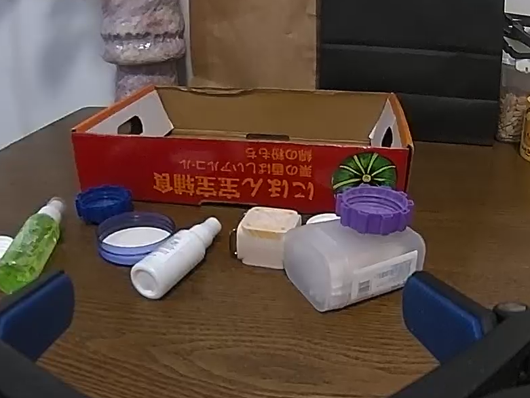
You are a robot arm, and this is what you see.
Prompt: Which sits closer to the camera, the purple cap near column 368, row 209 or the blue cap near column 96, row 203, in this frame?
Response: The purple cap

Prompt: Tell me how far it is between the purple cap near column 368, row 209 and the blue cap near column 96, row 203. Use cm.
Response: 26.7 centimeters

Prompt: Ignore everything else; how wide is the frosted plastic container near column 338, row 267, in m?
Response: 0.049 meters

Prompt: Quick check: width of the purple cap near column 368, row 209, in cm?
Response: 5.2 centimeters

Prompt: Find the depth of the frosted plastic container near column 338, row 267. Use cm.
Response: 31.5 centimeters

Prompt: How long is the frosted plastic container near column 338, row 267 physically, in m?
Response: 0.100 meters

